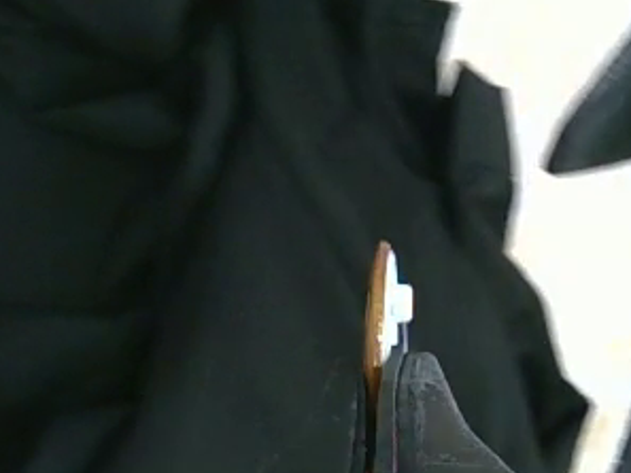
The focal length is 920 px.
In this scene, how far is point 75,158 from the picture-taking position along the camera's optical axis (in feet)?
1.043

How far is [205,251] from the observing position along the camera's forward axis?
30.2 cm

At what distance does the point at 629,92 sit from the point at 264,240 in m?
0.150

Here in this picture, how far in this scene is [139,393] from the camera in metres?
0.278

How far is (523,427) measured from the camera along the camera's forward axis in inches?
16.13

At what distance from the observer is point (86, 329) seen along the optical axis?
0.954ft

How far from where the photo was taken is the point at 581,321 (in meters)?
0.543

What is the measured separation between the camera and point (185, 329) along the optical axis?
0.286 meters

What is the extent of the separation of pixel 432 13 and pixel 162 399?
0.984 feet

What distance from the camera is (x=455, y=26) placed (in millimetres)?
525

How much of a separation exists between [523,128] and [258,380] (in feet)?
1.033

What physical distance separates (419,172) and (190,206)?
124 mm

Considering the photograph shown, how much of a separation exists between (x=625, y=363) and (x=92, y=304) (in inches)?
15.07

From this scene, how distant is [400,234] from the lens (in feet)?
1.226

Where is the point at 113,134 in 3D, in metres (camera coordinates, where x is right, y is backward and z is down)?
(-0.068, -0.318, -0.034)

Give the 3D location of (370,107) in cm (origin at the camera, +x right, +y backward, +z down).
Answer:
(2.4, -38.5, -5.4)

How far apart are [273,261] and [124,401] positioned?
0.067 metres

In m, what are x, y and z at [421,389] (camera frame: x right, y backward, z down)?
(0.015, -0.126, 0.021)
